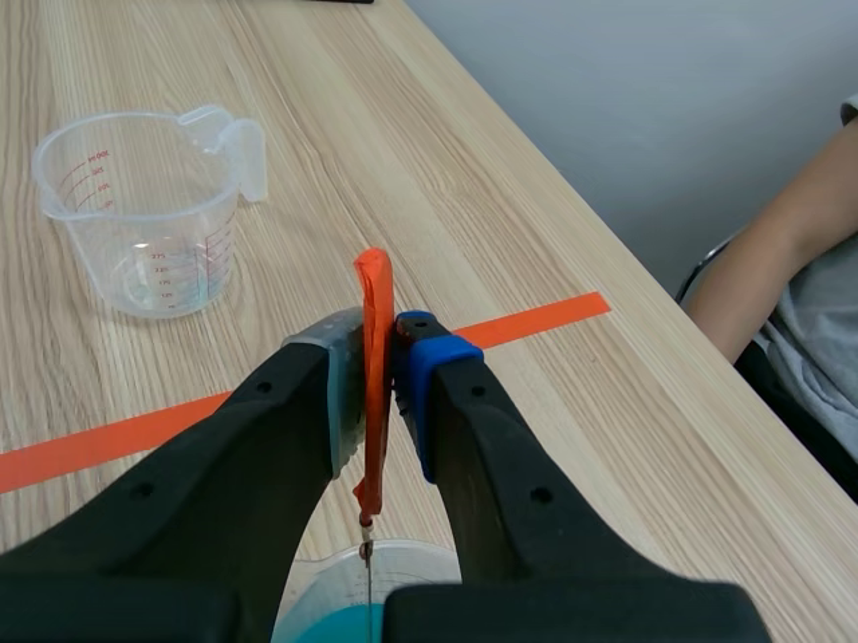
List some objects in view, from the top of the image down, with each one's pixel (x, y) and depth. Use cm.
- clear plastic measuring cup: [146, 201], 31.9 cm
- orange tape strip: [55, 457], 24.9 cm

